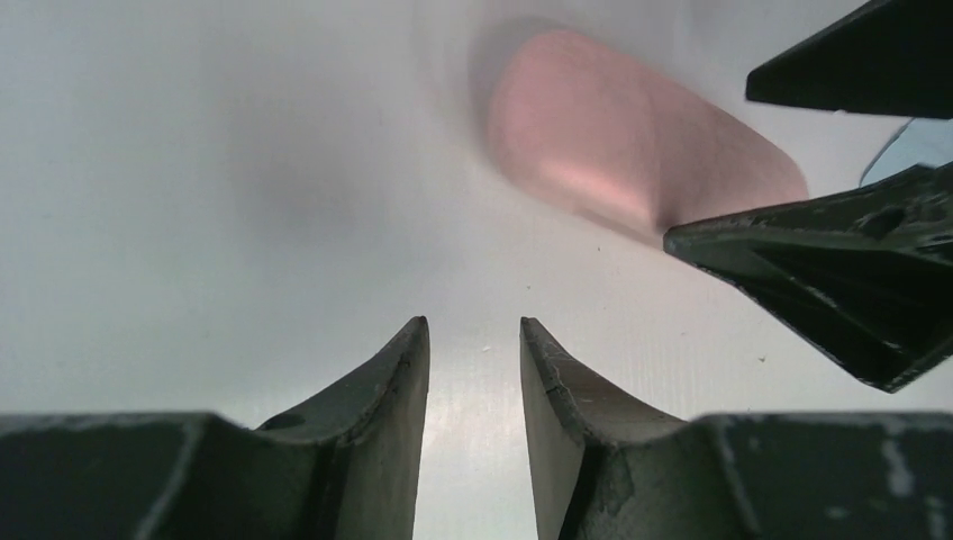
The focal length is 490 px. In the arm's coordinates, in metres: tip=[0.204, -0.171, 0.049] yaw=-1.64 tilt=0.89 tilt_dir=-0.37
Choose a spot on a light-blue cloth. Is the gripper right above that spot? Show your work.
Light-blue cloth: at (922, 145)
Going straight down, the gripper lands at: (436, 313)
Gap right in the picture ≈ 0.297 m
Gap up in the picture ≈ 0.087 m
Picture right, in the arm's axes = (cos(yaw), sin(yaw)) = (cos(-1.64), sin(-1.64)) = (-0.069, -0.998)
Picture up, in the arm's axes = (-sin(yaw), cos(yaw)) = (0.998, -0.069)
Move = gap right × picture right + gap up × picture up = 0.297 × (-0.069, -0.998) + 0.087 × (0.998, -0.069) = (0.066, -0.302) m
Goal = tip + move = (0.204, -0.171) + (0.066, -0.302) = (0.270, -0.473) m
Distance to move = √(0.066² + (-0.302)²) = 0.309 m
Lined up (within 0.02 m)? 0.309 ≥ 0.02, so no
